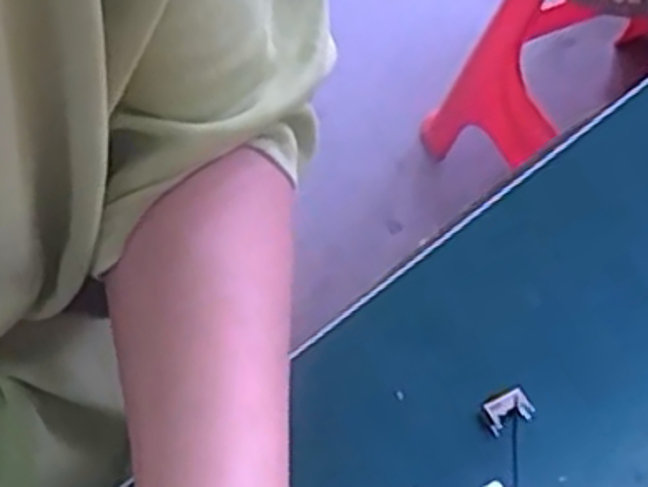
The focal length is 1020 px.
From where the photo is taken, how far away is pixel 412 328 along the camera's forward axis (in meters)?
0.414

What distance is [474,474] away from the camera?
1.241ft

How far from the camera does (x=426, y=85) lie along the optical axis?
5.185 feet

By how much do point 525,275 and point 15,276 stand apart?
0.211 m

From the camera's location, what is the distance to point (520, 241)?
0.447 metres

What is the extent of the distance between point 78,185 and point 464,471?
0.175 m

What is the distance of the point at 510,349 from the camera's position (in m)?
0.408

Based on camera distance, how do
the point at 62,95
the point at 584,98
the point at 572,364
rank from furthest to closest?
the point at 584,98 → the point at 572,364 → the point at 62,95

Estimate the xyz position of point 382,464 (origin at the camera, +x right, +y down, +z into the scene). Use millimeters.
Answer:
(22, 83, 377)

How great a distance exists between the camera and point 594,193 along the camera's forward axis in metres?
0.464

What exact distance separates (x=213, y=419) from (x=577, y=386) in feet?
0.579

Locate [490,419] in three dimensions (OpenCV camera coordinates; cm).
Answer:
(6.4, 6.7, 38.7)

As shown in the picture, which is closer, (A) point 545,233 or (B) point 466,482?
(B) point 466,482

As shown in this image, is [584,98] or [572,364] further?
[584,98]

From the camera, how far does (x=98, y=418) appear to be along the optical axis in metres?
0.431

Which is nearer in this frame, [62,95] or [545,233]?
[62,95]

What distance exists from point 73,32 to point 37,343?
168mm

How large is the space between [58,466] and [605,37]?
123.9cm

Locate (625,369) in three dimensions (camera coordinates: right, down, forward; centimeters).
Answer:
(12.0, 5.1, 41.1)

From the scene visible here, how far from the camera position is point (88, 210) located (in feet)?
1.124

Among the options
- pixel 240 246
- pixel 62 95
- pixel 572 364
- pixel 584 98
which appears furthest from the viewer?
pixel 584 98

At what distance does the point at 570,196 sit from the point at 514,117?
0.768 metres

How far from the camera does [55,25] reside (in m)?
0.288
